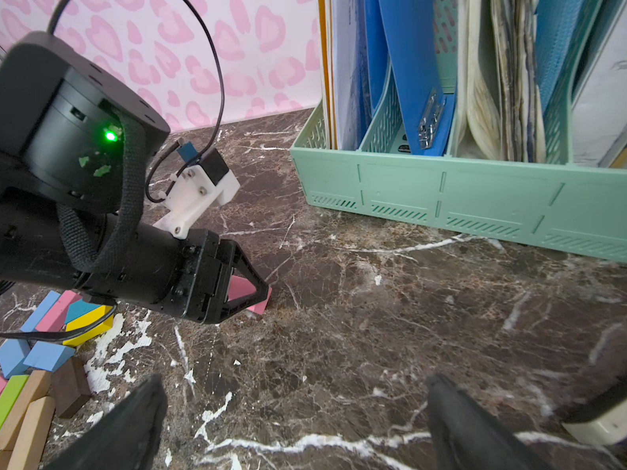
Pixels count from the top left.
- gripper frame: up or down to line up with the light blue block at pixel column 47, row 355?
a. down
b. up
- a
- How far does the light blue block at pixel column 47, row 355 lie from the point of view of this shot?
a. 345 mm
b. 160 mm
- a
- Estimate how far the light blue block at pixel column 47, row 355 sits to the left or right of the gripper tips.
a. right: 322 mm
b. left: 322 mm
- b
